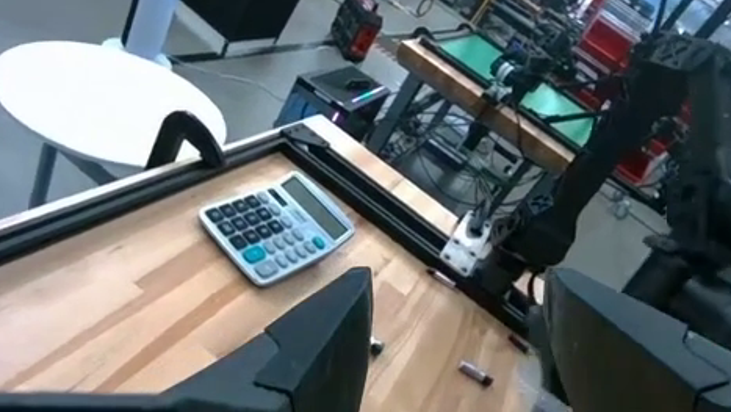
Are the camera and the spot at pixel [603, 221] more than 200 centimeters apart? True or false? True
Estimate the distance between the camera and the spot at pixel [68, 168]. 160 centimeters
What's the distance to the spot at pixel [16, 268] from the camera position? 44 centimeters
Which of the spot at pixel [700, 151] or the spot at pixel [470, 69] is the shorter distance from the camera? The spot at pixel [700, 151]
Compared with the spot at pixel [450, 85], is the spot at pixel [572, 368] closer to the camera? True or false? True
Distance, the spot at pixel [700, 151] to the spot at pixel [68, 168]? 167 centimeters
How far are the spot at pixel [16, 268] and the spot at pixel [572, 368] from each other? 47 centimeters
